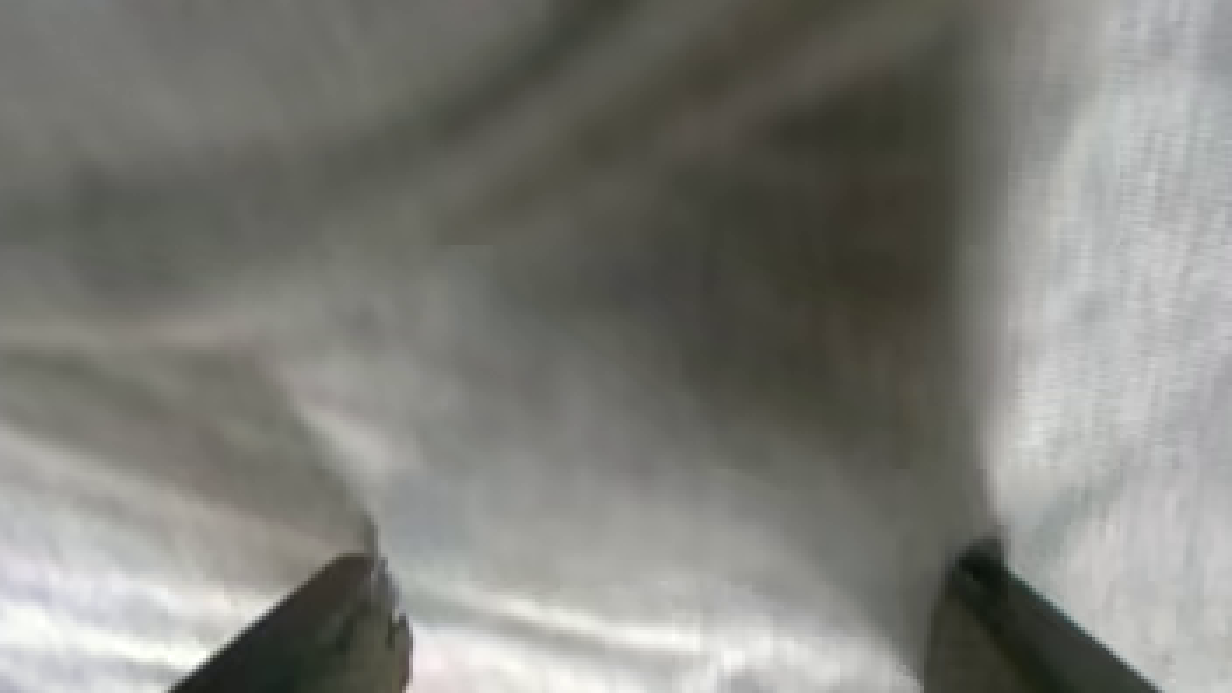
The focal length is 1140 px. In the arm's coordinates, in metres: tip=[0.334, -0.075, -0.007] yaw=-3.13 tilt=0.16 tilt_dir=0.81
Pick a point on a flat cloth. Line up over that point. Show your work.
Flat cloth: at (607, 204)
Spot straight below the gripper: (664, 581)
Error right in the picture: about -0.004 m
Error up in the picture: about 0.037 m
Picture right, in the arm's axes = (cos(yaw), sin(yaw)) = (cos(-3.13), sin(-3.13)) = (-1.000, -0.012)
Picture up, in the arm's axes = (-sin(yaw), cos(yaw)) = (0.012, -1.000)
Move = error right * picture right + error up * picture up = -0.004 * (-1.000, -0.012) + 0.037 * (0.012, -1.000) = (0.004, -0.037) m
Goal = tip + move = (0.334, -0.075) + (0.004, -0.037) = (0.338, -0.112) m
Distance to move = sqrt(0.004^2 + (-0.037)^2) = 0.037 m
Lined up to begin with (within 0.02 m)? 0.037 >= 0.02, so no
